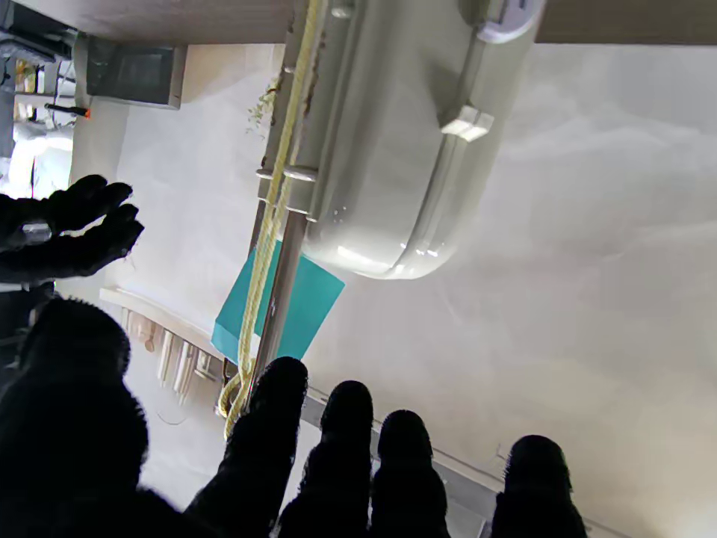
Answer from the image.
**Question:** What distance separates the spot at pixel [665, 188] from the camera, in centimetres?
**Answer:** 46.2 centimetres

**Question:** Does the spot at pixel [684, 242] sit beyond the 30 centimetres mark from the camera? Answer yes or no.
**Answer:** yes

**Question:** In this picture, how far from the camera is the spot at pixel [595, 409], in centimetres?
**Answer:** 46.7 centimetres

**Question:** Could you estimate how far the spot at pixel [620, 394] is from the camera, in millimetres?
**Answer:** 459 millimetres

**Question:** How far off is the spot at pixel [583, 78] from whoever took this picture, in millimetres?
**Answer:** 498 millimetres

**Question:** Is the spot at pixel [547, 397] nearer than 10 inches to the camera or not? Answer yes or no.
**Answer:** no

